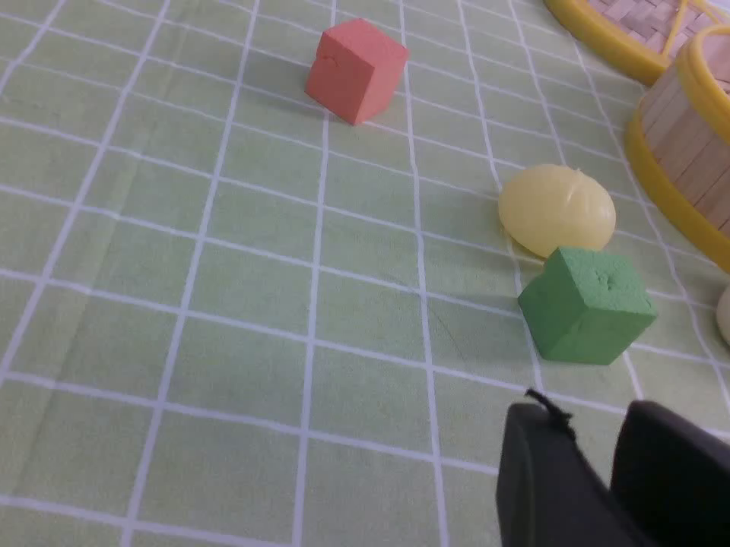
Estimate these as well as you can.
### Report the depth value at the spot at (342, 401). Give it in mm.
234 mm.

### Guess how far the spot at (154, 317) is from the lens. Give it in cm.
23.0 cm.

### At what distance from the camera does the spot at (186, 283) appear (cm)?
24.6 cm.

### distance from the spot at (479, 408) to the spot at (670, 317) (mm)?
133 mm.

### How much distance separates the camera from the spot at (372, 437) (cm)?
22.8 cm.

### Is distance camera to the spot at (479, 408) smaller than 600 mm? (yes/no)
Yes.

